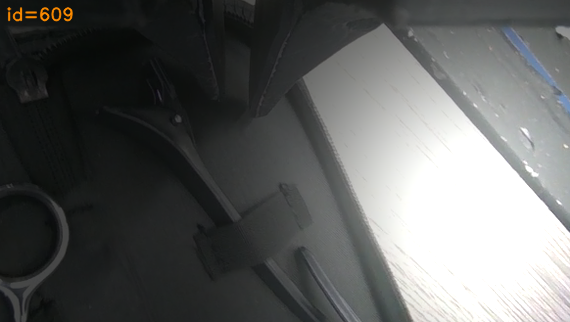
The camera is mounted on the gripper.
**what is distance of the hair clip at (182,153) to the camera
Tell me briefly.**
Looks like 12.6 centimetres.

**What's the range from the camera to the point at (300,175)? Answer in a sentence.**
The depth is 16.1 centimetres.

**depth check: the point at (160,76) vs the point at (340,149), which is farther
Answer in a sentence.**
The more distant is the point at (340,149).

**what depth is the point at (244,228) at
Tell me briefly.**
Depth: 13.4 centimetres.

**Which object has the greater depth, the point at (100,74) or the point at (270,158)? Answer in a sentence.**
It would be the point at (270,158).

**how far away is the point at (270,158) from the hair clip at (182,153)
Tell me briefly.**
Looks like 3.9 centimetres.

